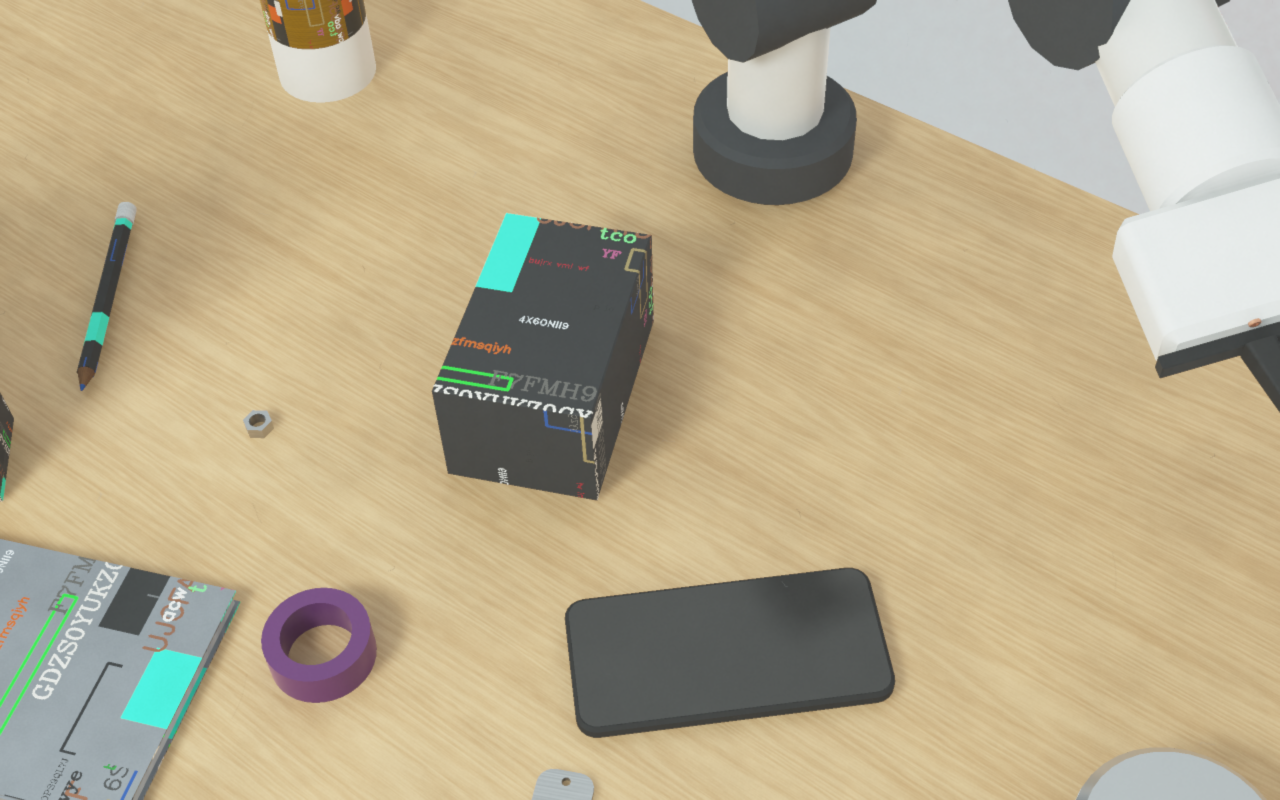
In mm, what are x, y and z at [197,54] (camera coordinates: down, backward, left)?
(-219, -994, 280)

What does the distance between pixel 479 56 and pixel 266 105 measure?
13.5cm

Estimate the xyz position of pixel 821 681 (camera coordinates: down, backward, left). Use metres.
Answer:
(0.123, -0.689, -0.080)

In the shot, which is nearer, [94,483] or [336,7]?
[94,483]

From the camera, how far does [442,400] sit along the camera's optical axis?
0.73 m

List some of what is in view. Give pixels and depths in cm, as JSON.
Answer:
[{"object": "nut", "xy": [255, 419], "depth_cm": 79.9}, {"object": "box", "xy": [546, 356], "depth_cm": 73.8}]

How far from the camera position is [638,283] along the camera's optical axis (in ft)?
2.54

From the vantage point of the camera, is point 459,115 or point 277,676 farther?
point 459,115

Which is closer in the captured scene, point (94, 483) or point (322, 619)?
point (322, 619)

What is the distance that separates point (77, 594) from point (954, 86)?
170.8 centimetres

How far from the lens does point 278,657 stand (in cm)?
69.1

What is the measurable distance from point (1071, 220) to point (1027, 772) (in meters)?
0.34

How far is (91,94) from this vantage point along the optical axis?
0.97 m

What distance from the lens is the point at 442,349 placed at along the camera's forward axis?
2.723 ft

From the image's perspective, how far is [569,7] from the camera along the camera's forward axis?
40.01 inches

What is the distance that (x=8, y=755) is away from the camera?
0.67m

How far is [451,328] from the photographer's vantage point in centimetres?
83.9

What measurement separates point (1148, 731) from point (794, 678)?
15.4cm
